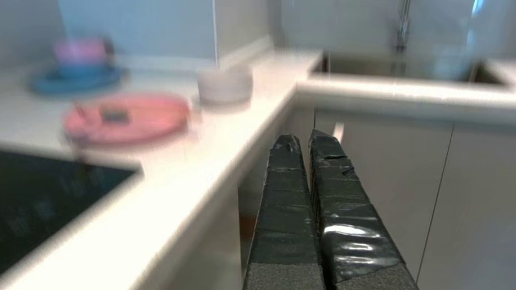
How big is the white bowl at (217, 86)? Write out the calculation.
Real size ≈ 10.5 cm
Edge pixels: (198, 87), (252, 85)
Size in pixels = √((252 − 198)² + (87 − 85)²) = 54 px
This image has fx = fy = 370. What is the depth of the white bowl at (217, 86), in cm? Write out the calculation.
Depth = focal length × real size / size in pixels = 370 × 10.5 / 54 = 71.9 cm
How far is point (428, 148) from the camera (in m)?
0.844
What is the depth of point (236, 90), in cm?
70.1
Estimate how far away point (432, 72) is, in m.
1.169
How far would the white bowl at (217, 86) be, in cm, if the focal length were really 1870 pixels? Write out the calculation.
Depth = focal length × real size / size in pixels = 1870 × 10.5 / 54 = 363.6 cm
